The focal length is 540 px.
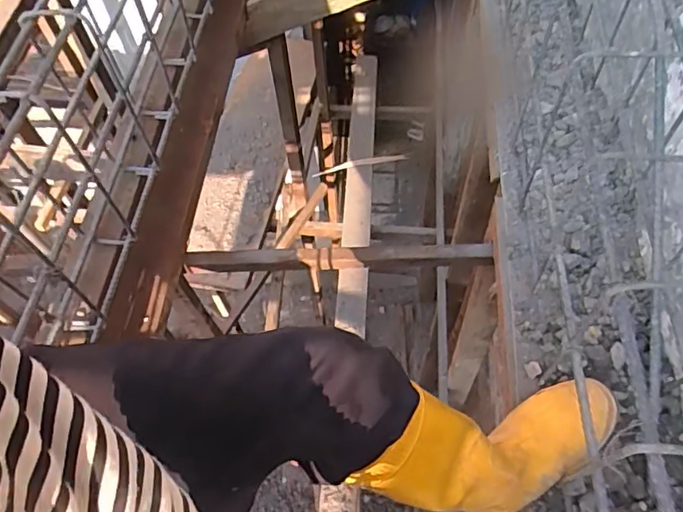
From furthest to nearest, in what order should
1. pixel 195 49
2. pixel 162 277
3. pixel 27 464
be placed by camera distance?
pixel 195 49
pixel 162 277
pixel 27 464

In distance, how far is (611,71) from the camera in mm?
949

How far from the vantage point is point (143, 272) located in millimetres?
1002

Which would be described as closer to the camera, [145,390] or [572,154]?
[145,390]

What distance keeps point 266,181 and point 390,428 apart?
1.910 metres

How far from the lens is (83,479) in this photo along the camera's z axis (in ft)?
0.678

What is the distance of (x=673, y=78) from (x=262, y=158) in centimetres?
184.7

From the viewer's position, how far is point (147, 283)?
99.7 centimetres

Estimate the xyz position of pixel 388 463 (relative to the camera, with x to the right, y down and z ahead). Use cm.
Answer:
(4.4, 19.5, 51.0)

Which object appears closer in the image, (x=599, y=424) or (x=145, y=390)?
(x=145, y=390)

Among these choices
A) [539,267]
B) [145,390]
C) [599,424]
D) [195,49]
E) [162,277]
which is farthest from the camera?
[195,49]

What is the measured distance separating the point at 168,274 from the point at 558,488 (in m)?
0.748

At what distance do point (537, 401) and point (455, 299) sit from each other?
140.0 cm

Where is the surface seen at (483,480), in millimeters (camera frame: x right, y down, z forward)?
(163, 259, 628)

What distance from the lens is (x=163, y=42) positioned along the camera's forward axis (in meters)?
1.141

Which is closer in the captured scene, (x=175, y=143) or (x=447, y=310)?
(x=175, y=143)

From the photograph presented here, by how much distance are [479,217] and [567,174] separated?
78.2cm

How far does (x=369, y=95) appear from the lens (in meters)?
2.420

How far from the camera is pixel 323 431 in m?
0.402

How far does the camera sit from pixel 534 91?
1009mm

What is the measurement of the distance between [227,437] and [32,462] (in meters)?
0.201

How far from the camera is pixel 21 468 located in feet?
0.614

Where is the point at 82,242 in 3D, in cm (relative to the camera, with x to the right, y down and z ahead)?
(-43.6, -2.2, 91.0)
